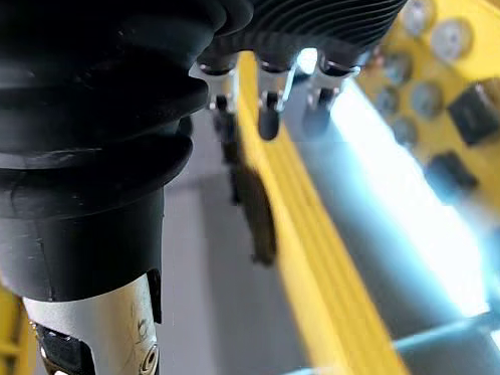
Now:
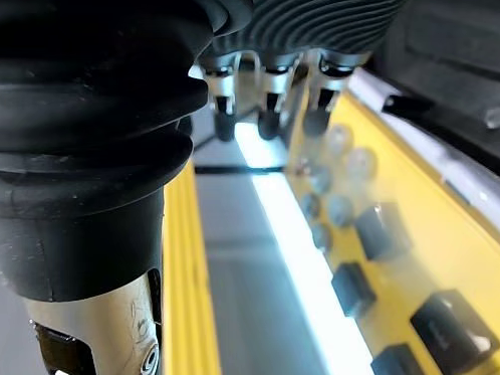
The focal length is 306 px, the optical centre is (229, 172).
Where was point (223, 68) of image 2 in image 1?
on the gripper
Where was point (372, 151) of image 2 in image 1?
[465, 21]
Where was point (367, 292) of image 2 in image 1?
[468, 179]
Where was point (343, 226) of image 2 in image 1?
[433, 115]
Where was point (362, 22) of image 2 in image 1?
on the gripper
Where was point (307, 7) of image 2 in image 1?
on the gripper
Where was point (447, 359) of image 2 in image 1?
out of view
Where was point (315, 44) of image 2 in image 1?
on the gripper
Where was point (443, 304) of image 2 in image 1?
out of view
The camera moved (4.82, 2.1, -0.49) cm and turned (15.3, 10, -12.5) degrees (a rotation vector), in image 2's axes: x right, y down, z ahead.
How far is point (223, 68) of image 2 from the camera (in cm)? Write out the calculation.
Same point in image 1: it moves with the camera, so can't triangulate
Depth by eye ≈ 14.6 cm
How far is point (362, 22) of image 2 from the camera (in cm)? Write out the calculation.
Same point in image 1: it moves with the camera, so can't triangulate
Depth by eye ≈ 9.5 cm
